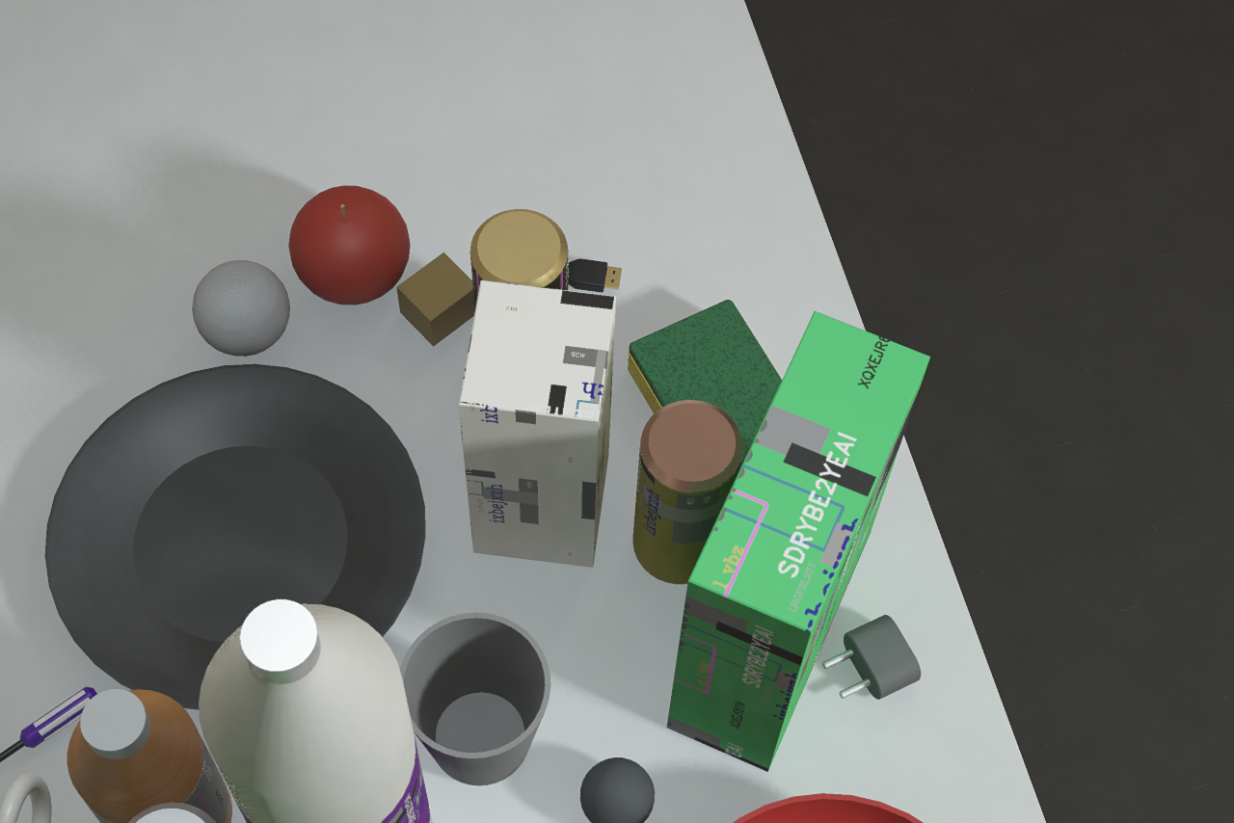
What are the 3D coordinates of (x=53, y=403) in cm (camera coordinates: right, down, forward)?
(-33.2, -0.5, 119.5)

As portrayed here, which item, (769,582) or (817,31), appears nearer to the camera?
(769,582)

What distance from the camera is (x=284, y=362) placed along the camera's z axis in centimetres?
121.1

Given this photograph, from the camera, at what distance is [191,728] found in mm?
988

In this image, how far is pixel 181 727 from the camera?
981mm

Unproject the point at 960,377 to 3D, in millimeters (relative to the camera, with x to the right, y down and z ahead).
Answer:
(337, -34, 1988)

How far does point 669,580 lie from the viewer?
1144mm

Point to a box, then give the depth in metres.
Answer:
[537, 421], 0.997 metres

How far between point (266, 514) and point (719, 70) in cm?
41.6

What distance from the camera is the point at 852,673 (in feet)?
3.71

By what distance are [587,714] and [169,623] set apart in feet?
0.78

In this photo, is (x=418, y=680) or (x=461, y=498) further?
(x=461, y=498)

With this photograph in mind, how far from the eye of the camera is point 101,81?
1299 millimetres

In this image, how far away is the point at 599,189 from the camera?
127.1 centimetres

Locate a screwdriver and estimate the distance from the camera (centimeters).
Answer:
[52,721], 109.5 centimeters

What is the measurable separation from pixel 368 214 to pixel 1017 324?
3.265 feet

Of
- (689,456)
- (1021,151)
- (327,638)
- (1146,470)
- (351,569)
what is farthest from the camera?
(1021,151)

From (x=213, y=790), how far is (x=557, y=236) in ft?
1.12

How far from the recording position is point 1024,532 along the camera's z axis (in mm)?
1914
